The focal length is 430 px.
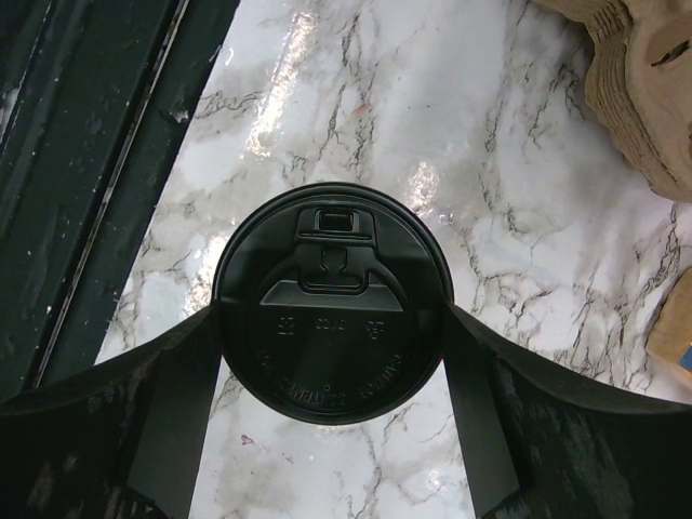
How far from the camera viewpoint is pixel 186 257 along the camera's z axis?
0.263 meters

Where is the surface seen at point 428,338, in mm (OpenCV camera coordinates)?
(28, 27, 149)

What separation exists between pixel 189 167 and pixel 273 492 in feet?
0.709

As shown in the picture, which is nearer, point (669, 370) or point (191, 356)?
point (191, 356)

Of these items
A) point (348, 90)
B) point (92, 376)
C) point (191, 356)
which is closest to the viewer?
point (92, 376)

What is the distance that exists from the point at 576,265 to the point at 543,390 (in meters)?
0.220

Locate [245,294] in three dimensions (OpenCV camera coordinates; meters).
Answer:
(-0.036, 0.011, 0.146)

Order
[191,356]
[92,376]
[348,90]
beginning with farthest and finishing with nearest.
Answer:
1. [348,90]
2. [191,356]
3. [92,376]

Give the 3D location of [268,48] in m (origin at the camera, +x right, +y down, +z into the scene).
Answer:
(-0.048, -0.127, 0.252)

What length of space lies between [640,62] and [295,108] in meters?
0.176

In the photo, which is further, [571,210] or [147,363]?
[571,210]

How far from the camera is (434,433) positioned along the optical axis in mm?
275

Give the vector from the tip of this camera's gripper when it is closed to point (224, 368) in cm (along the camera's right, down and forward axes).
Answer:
(-7.3, 4.8, 12.0)

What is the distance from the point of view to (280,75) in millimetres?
253

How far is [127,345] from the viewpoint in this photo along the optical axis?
0.879ft

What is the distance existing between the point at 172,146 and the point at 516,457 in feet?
0.828

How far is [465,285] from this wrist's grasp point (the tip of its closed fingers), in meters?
0.142

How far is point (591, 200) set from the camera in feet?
0.860

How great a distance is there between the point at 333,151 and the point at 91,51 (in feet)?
0.514

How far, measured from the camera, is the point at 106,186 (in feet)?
0.861

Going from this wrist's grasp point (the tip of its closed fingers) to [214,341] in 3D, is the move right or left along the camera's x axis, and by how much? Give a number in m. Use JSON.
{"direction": "left", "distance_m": 0.037}

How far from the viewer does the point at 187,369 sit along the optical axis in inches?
4.49

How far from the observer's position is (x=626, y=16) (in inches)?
7.60

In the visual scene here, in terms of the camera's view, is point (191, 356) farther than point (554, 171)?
No

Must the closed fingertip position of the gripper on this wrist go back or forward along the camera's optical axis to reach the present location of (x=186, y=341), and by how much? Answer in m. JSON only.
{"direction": "back", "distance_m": 0.035}

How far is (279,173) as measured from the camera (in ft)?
0.849

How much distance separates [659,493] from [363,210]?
111 mm
